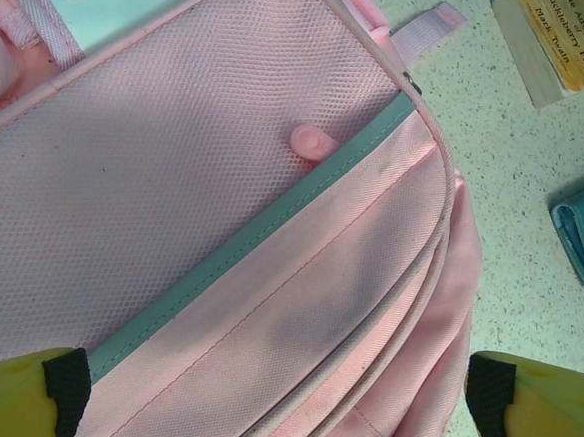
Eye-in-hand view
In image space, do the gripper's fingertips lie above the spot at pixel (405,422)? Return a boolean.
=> True
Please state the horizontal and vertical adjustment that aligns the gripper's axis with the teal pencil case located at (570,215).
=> Right by 9.7 inches, down by 2.5 inches
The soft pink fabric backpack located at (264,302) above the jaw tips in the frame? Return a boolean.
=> True
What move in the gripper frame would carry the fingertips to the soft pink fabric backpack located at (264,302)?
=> Left by 0.1 inches, down by 0.9 inches, forward by 2.1 inches
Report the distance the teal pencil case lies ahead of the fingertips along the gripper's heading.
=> 9.0 inches
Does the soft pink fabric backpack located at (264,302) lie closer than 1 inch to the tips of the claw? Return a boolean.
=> False
